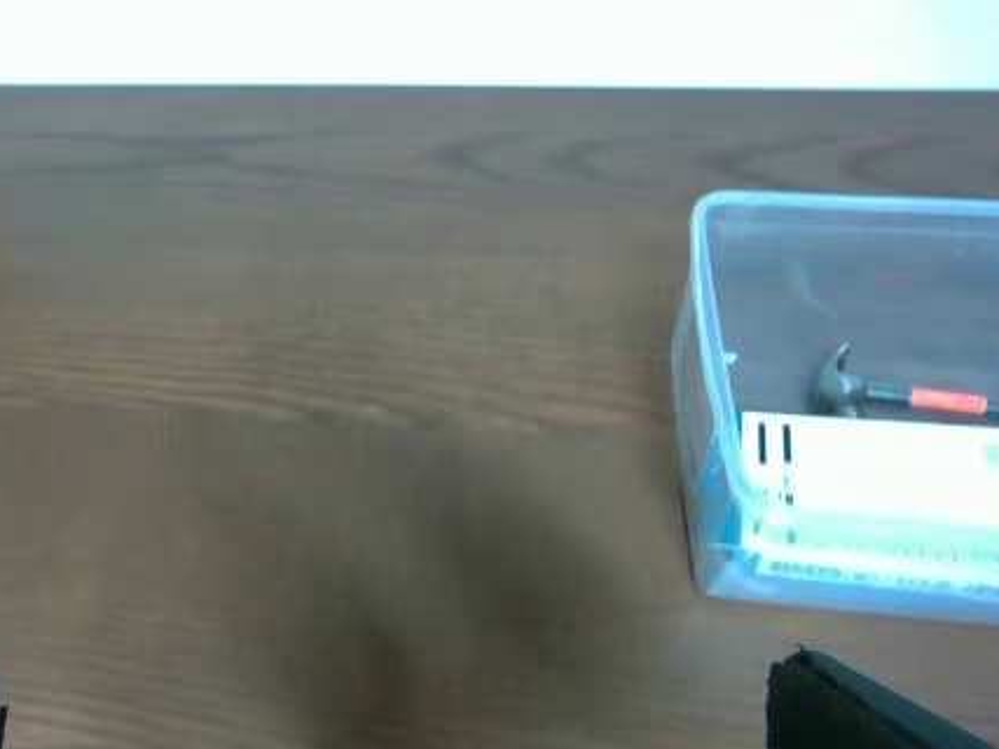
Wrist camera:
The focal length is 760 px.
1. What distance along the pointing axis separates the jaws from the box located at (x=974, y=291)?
12.6in.
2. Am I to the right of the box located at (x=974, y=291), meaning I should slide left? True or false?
False.
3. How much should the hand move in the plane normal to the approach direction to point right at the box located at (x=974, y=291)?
Right: 12.2in and down: 1.6in.
